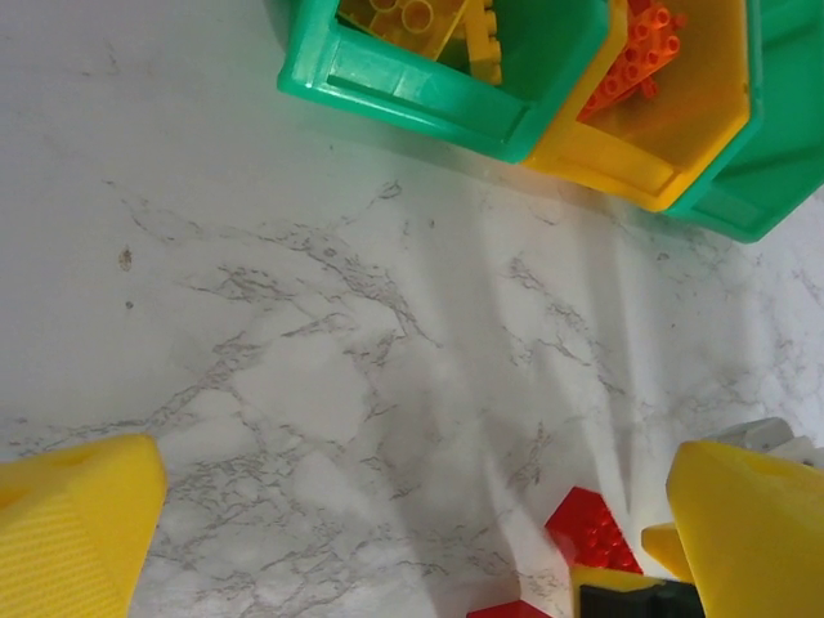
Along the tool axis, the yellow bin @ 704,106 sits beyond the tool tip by 237 mm.
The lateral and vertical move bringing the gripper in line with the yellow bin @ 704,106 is 162 mm right and 32 mm up.
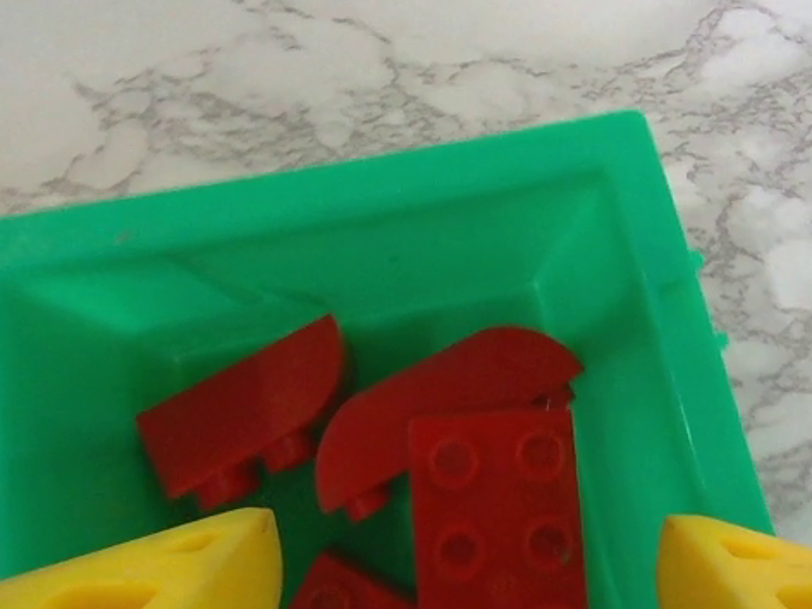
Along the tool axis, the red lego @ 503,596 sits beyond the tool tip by 17 mm.
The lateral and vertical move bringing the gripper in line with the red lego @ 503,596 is 6 mm right and 29 mm down.
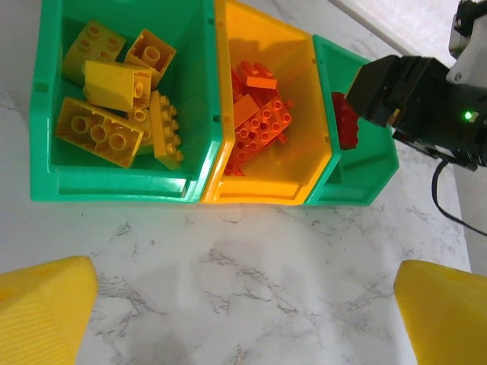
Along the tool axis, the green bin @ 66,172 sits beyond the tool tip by 100 mm.
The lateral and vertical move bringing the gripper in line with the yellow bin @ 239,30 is 9 mm left and 59 mm up.
